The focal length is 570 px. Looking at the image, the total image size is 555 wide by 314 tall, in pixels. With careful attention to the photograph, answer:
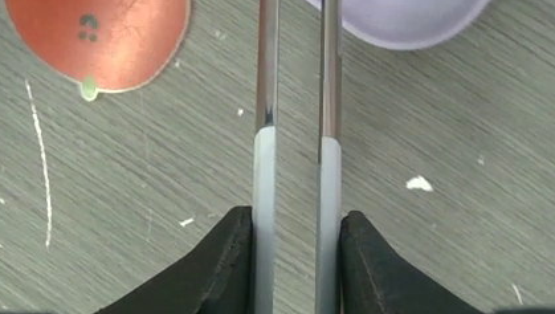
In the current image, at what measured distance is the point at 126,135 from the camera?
264mm

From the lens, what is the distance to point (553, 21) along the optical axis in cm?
21.9

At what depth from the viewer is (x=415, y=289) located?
0.090 m

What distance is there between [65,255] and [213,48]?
12.5 centimetres

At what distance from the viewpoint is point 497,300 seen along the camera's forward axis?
0.805 ft

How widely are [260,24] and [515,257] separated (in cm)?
14.7

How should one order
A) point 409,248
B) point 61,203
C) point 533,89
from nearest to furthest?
1. point 533,89
2. point 409,248
3. point 61,203

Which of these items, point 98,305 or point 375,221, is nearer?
point 375,221

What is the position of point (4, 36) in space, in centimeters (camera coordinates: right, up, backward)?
(-12.4, 5.5, -26.5)

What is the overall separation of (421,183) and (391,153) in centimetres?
1.8

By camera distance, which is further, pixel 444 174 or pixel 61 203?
pixel 61 203

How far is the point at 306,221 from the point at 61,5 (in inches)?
5.69

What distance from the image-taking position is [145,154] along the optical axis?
0.865 feet

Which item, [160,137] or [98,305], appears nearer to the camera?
[160,137]

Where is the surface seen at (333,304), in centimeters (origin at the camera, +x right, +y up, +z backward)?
(1.2, -3.0, -11.9)

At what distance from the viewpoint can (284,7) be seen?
0.239 m

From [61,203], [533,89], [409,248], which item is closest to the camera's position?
[533,89]

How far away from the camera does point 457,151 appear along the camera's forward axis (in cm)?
23.6

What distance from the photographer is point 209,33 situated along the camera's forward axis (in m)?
0.247

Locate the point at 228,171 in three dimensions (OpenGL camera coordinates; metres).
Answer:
(-0.021, -0.006, -0.258)

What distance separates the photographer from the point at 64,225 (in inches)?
10.99

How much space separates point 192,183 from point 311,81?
71 mm

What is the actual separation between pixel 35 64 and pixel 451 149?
7.44 inches
